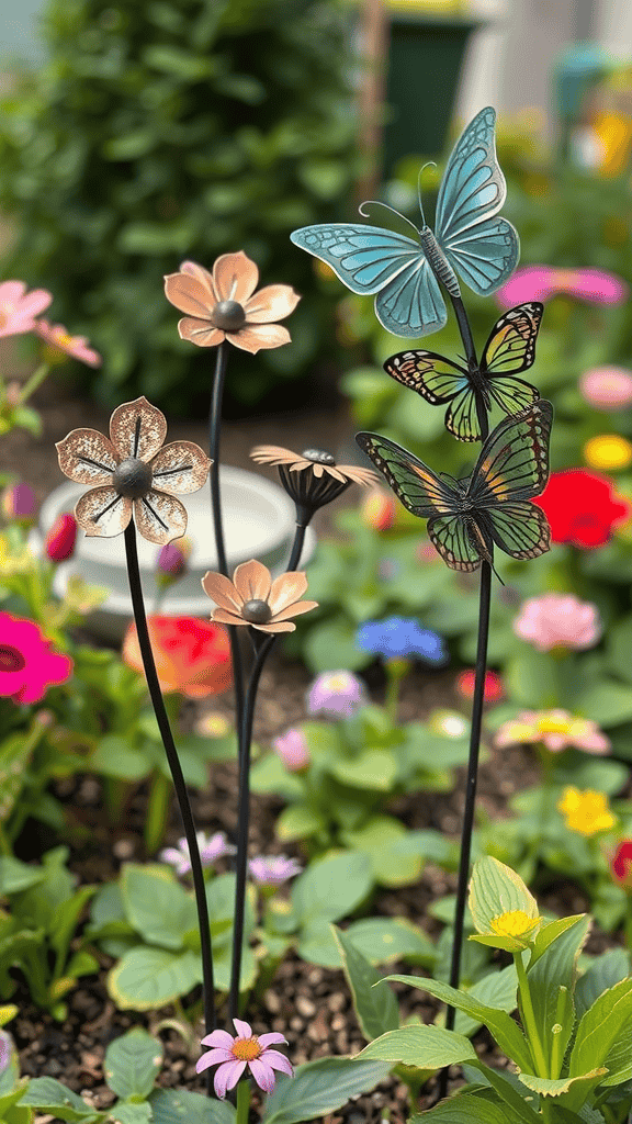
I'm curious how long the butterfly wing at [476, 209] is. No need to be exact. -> 12cm.
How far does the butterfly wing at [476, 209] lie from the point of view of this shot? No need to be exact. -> 114cm.
